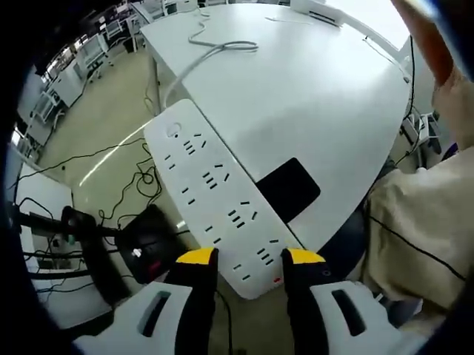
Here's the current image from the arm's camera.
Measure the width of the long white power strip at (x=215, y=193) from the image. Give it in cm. Approximately 7.1cm.
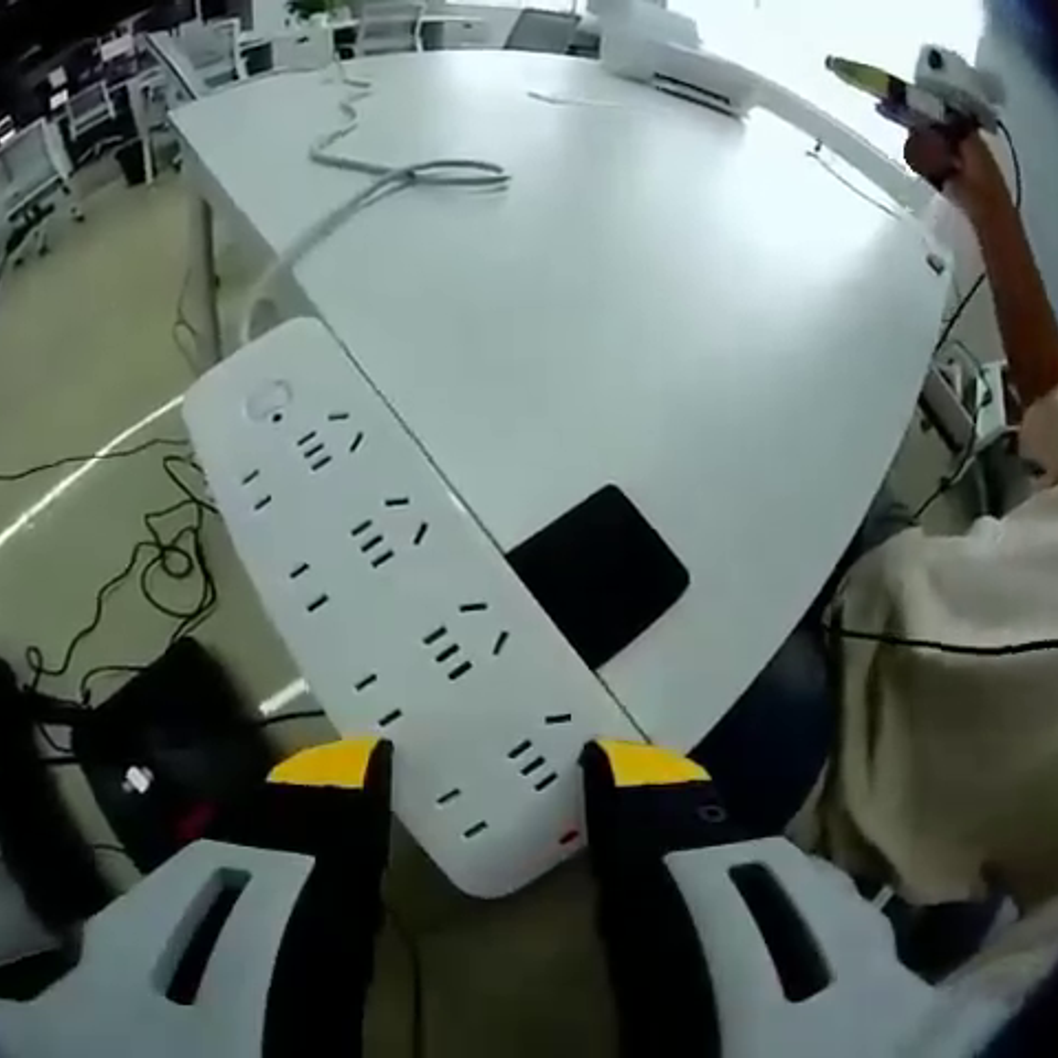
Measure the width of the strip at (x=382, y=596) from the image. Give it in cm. Approximately 7.1cm.
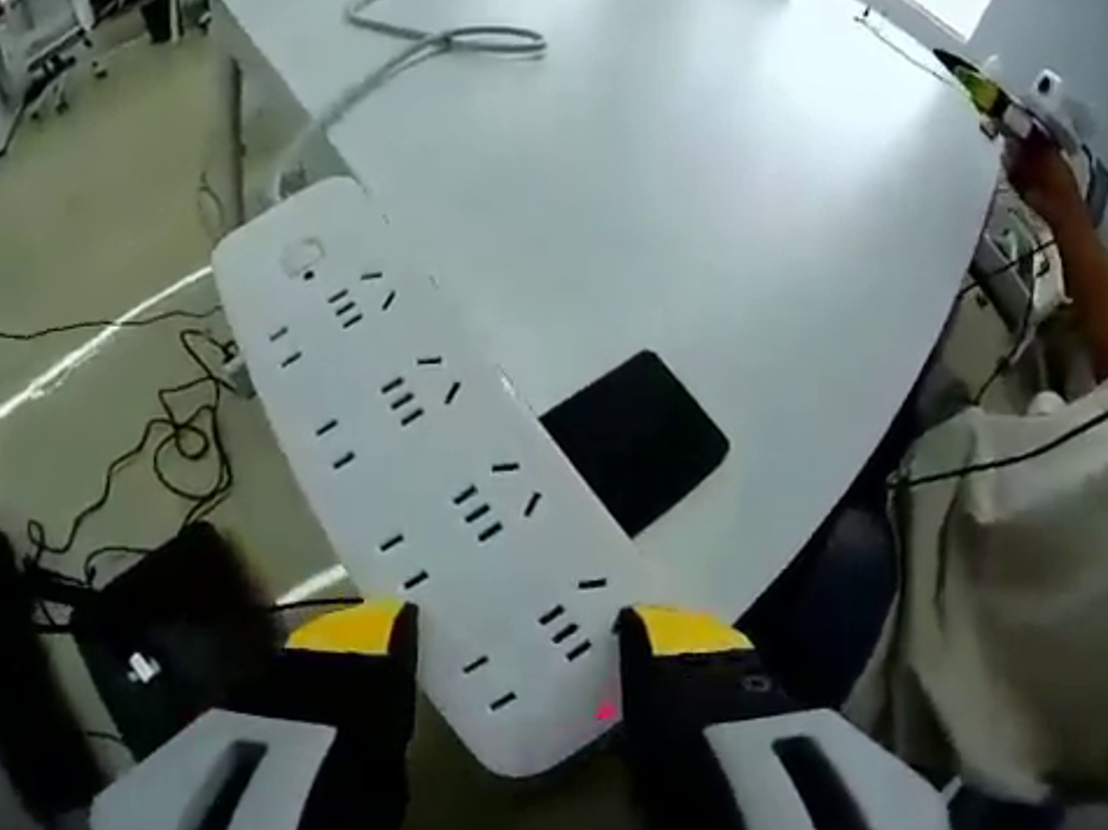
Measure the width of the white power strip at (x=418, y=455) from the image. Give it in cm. Approximately 7.1cm.
